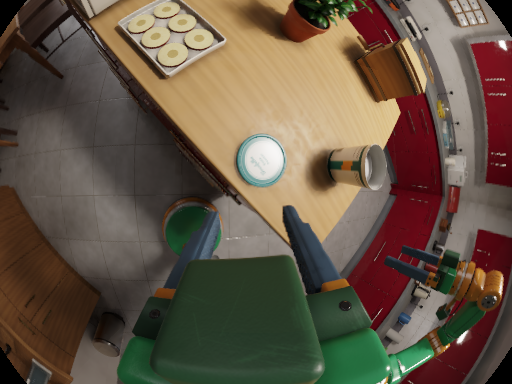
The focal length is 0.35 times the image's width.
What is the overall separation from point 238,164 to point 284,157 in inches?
4.05

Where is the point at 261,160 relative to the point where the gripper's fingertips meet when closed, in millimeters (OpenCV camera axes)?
(16, -86, 190)

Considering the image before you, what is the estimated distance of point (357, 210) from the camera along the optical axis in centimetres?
188.7

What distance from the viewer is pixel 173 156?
1.101m

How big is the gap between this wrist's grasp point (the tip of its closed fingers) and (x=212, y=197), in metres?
1.117

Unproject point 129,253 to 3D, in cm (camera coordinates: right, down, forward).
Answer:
(-93.2, 45.3, 104.5)

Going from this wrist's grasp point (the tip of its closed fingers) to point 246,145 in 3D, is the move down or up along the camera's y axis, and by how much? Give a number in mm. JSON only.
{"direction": "up", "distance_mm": 113}

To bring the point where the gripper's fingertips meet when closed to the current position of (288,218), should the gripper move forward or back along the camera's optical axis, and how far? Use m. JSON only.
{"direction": "back", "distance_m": 0.029}

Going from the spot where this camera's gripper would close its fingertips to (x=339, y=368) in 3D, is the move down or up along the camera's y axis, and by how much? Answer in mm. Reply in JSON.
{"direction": "down", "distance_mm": 22}

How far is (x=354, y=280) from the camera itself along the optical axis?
1702 mm

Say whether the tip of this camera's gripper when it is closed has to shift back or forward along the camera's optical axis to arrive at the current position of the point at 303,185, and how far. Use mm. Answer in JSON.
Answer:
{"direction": "forward", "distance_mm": 247}

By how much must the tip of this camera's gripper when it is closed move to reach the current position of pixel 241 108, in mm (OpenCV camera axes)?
(-24, -190, 167)

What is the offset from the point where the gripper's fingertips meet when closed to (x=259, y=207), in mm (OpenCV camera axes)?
(12, 10, 211)

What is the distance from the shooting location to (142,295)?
110.2 cm

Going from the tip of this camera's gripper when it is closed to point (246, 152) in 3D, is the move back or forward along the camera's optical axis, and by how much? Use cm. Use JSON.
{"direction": "forward", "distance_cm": 17.6}

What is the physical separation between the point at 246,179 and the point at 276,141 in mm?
102

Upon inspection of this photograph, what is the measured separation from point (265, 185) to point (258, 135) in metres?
0.102

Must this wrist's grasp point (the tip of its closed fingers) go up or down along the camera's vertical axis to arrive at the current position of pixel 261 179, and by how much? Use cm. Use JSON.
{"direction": "up", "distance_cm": 4.8}

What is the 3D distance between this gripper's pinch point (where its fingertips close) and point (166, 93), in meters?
0.285

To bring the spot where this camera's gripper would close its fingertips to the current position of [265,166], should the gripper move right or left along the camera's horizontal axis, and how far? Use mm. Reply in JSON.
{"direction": "right", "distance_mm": 24}
